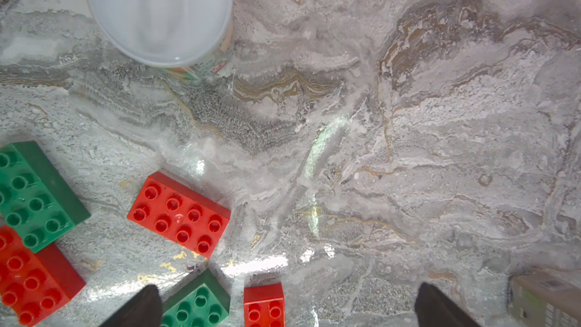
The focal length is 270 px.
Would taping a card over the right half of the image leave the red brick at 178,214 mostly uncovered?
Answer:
yes
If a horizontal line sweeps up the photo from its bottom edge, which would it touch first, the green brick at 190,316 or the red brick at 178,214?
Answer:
the green brick
